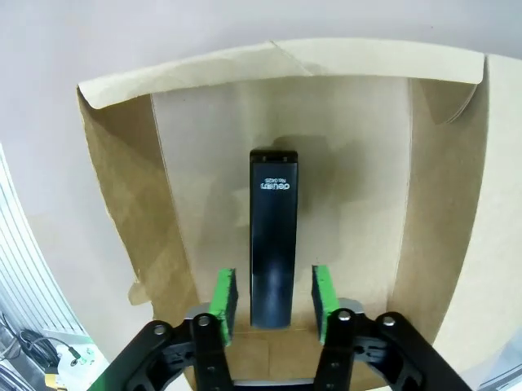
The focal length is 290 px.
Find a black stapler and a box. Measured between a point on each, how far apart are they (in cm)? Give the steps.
Black stapler: pixel (273, 236), depth ≈ 17.7 cm
Box: pixel (440, 204), depth ≈ 16.4 cm
Difference across the image ≈ 10.9 cm
Depth difference = 17.7 - 16.4 = 1.3 cm
Straight-line distance = sqrt(difference across the image^2 + depth difference^2) = sqrt(10.9^2 + 1.3^2) = 11.0 cm
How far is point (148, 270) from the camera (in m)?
0.163
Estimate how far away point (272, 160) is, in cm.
16.9
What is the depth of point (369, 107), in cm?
18.4
